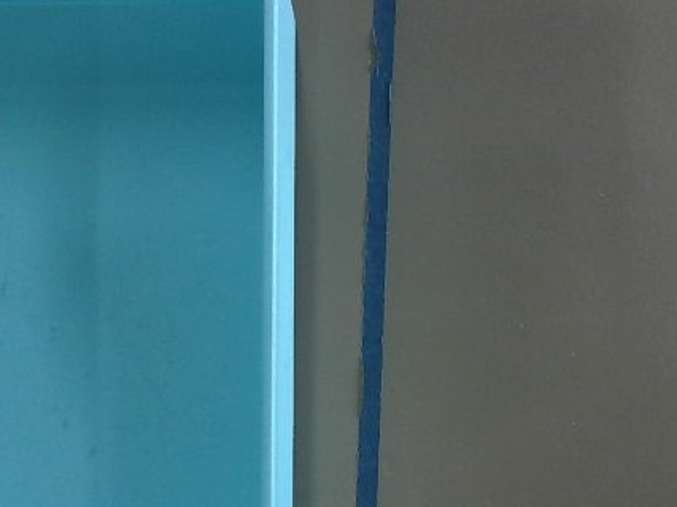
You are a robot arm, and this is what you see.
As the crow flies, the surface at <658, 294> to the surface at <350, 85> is 17.1 cm.
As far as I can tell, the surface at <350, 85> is 34.1 cm from the camera.
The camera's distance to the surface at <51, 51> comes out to 34.8 cm.
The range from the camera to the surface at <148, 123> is 34.5 cm.
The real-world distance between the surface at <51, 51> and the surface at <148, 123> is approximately 5.6 cm.
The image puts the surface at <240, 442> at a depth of 34.7 cm.
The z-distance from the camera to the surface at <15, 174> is 35.1 cm.
